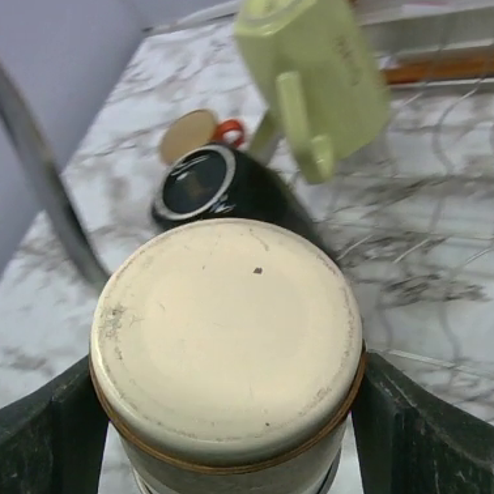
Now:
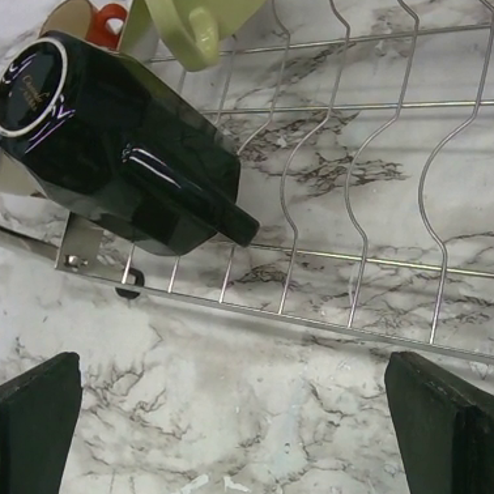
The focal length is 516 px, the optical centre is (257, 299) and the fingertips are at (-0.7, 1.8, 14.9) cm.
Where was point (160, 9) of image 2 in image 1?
[295, 133]
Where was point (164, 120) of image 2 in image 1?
[294, 224]
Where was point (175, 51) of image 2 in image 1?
[302, 167]
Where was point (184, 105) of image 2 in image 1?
[307, 213]
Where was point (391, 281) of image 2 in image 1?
[470, 391]
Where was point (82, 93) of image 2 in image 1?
[241, 195]
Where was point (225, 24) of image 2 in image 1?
[340, 150]
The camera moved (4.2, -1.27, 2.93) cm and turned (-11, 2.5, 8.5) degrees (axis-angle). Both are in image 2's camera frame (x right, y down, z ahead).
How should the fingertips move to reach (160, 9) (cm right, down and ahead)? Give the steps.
Match in image 1: (295, 133)
Lens distortion: small
With the camera's turn undone = (295, 133) rotated by (11, -2.5, -8.5) degrees = (240, 13)
Parallax in x = 240 − 160 = 80 px
Pixels from centre = 240 − 257 = -17 px
Depth = (focal length × move right − pixels from centre × move ahead) / parallax = (516 × 4.2 − (-17) × 2.93) / 80 = (2167.2 − (-49.81)) / 80 = 2217.01 / 80 = 27.7 cm
Right of the camera ≈ -5.3 cm
Down from the camera ≈ -15.7 cm
Offset = (right, down, depth) − fingertips = (-5.3, -15.7, 27.7) − (-0.7, 1.8, 14.9) = (-4.6, -17.5, 12.8) cm
Between the fingers? no
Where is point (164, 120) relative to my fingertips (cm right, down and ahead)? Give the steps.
Match in image 1: (294, 224)
Lens distortion: small
With the camera's turn undone = (294, 224) rotated by (11, -2.5, -8.5) degrees = (253, 116)
Parallax in x = 253 − 164 = 89 px
Pixels from centre = 253 − 257 = -4 px
Depth = (focal length × move right − pixels from centre × move ahead) / parallax = (516 × 4.2 − (-4) × 2.93) / 89 = (2167.2 − (-11.72)) / 89 = 2178.92 / 89 = 24.5 cm
Right of the camera = (x − centre x) × depth / focal length = (164 − 257) × 24.5 / 516 = -4.4 cm
Down from the camera = (y − centre y) × depth / focal length = (120 − 299) × 24.5 / 516 = -8.5 cm
Offset = (right, down, depth) − fingertips = (-4.4, -8.5, 24.5) − (-0.7, 1.8, 14.9) = (-3.7, -10.3, 9.6) cm
Between the fingers? no
